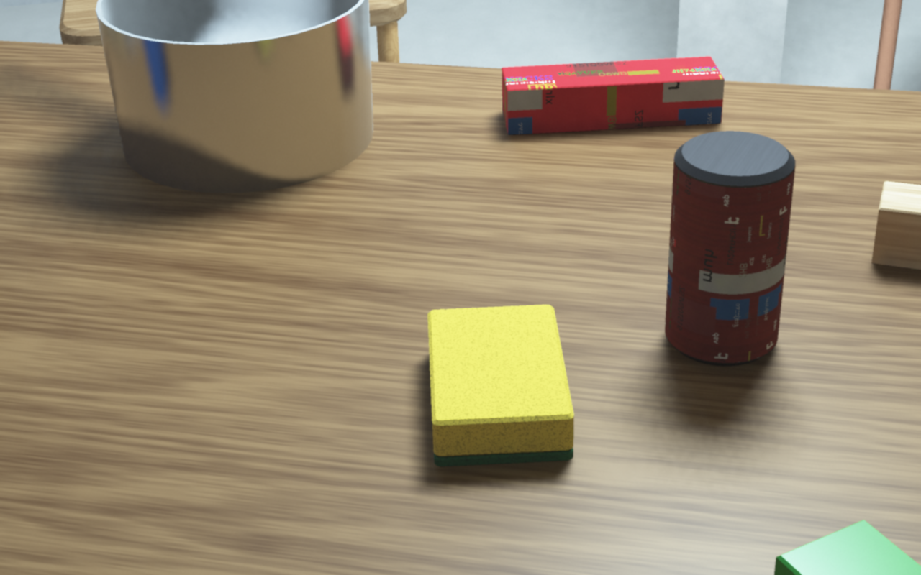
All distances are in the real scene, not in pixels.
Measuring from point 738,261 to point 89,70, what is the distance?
0.689 meters

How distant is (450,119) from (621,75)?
0.140 metres

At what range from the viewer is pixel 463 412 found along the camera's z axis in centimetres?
74.0

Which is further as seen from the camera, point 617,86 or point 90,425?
point 617,86

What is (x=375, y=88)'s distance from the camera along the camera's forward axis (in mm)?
1192

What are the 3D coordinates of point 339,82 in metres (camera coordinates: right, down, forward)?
(-0.087, -0.148, 1.029)

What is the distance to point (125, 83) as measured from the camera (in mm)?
1020

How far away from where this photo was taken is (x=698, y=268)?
0.793m

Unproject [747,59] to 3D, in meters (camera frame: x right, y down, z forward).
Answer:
(0.481, -0.383, 2.393)

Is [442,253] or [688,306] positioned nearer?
[688,306]

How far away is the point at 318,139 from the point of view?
1034mm

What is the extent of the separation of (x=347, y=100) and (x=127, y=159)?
0.176 m

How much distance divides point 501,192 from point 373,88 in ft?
0.733

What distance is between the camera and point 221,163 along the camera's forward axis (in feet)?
3.344

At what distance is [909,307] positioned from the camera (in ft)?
2.860

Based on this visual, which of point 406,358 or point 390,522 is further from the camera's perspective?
point 406,358

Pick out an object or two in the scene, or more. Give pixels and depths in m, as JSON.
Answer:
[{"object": "can", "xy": [728, 246], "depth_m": 0.778}]

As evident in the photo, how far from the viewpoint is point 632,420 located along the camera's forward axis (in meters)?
0.779
